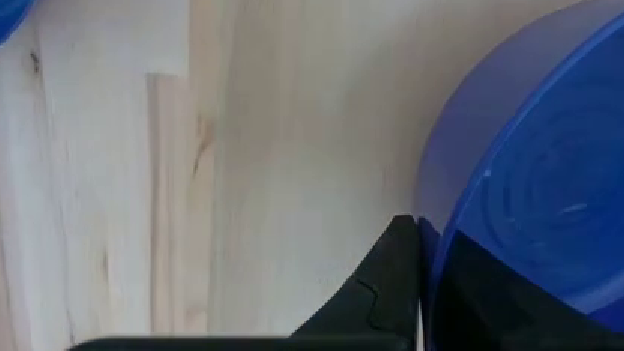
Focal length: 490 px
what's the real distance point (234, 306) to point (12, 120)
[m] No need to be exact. Approx. 0.16 metres.
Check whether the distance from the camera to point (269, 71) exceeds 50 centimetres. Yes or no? No.
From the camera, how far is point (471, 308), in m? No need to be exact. Approx. 0.07 metres.
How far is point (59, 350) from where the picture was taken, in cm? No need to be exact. Approx. 32 centimetres.
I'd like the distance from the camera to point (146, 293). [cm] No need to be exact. Approx. 31 centimetres.
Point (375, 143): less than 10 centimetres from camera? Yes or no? No.
